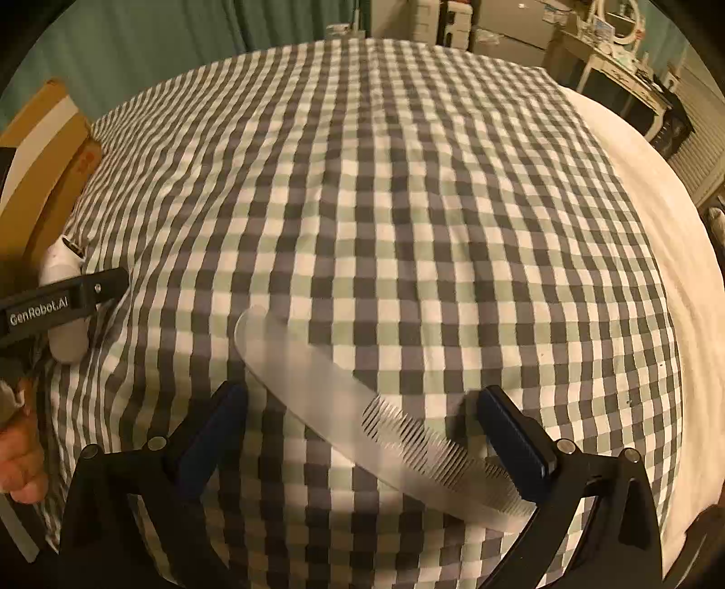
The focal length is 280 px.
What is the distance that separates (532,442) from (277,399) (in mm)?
84

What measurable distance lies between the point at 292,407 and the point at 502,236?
107 mm

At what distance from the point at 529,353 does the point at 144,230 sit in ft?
0.624

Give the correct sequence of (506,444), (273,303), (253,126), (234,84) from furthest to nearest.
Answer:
1. (234,84)
2. (253,126)
3. (273,303)
4. (506,444)

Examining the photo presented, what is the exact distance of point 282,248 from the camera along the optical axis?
0.338 ft

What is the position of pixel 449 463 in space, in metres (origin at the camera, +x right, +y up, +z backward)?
(0.031, -0.057, -0.085)

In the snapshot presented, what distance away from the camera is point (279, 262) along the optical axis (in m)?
0.101

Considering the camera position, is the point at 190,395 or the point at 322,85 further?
the point at 322,85

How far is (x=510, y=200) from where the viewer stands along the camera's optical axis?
0.374 ft

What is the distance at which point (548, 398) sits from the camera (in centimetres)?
8.5

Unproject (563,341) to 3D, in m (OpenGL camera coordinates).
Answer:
(0.080, -0.015, -0.090)

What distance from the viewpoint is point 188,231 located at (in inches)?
4.28

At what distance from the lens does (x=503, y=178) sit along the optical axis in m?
0.119

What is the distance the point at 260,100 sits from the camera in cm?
15.4

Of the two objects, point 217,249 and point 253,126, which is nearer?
point 217,249

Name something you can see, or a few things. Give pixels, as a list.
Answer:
- clear plastic comb [308, 376]
- dressing table [621, 55]
- box [41, 150]
- cylinder [57, 267]
- white sheet [671, 272]

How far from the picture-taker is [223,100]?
16.2 centimetres

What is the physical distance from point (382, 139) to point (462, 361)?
0.114 meters
